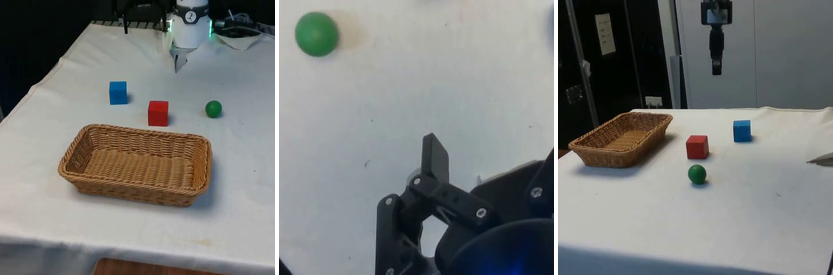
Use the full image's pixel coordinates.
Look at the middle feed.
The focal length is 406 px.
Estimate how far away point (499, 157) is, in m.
0.54
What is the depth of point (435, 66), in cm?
46.5
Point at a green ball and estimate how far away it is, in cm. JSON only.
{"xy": [317, 33], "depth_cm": 40.7}
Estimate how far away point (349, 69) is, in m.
0.47
